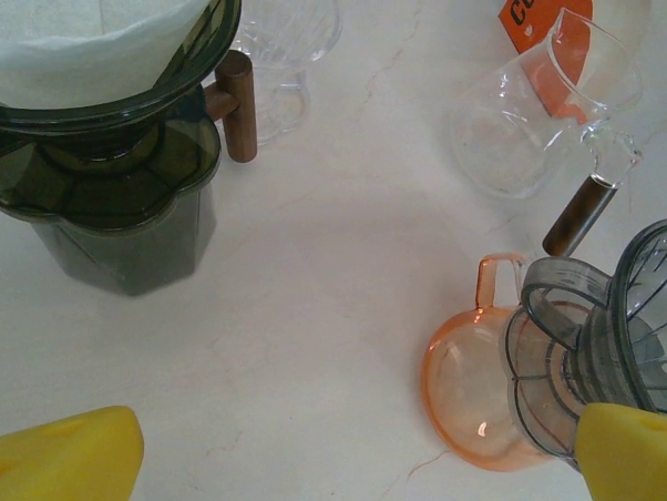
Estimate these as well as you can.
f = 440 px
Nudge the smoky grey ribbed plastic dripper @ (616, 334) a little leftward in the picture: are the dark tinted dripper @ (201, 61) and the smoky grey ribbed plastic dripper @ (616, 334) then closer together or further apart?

Closer together

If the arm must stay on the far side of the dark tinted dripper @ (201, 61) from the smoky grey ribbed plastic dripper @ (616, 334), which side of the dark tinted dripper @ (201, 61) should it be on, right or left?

Left

